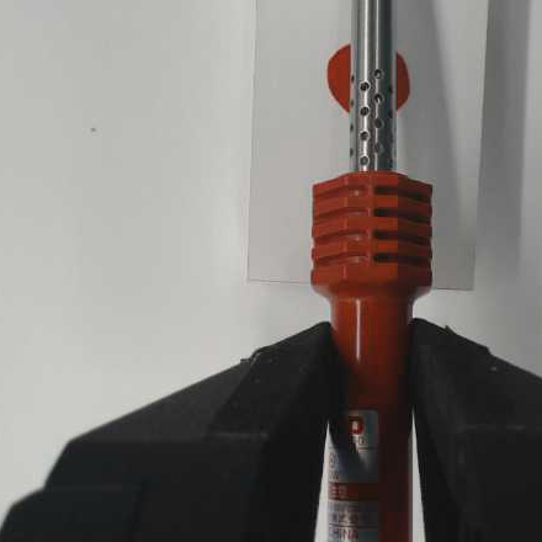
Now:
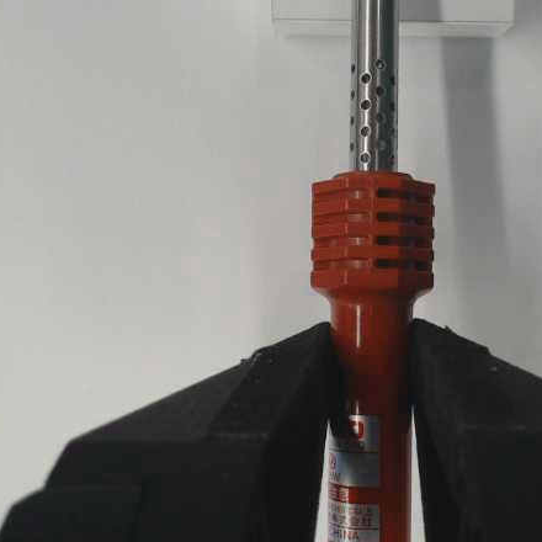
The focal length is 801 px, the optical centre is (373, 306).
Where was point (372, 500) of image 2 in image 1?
moved
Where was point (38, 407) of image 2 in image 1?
out of view
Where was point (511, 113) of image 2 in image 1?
hidden
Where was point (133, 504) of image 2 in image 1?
on the gripper
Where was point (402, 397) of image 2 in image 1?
moved
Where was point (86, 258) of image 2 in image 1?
hidden
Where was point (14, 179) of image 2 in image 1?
[4, 403]
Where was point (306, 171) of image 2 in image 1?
hidden
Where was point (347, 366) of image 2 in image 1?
moved
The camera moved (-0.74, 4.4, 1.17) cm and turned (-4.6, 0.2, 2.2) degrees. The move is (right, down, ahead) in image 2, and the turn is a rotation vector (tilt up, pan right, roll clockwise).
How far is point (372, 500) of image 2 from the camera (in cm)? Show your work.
In image 1: it moved, so can't triangulate
Estimated depth ~ 14.6 cm
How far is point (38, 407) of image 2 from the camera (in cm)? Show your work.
In image 1: out of view, so can't triangulate
Estimated depth ~ 20.6 cm
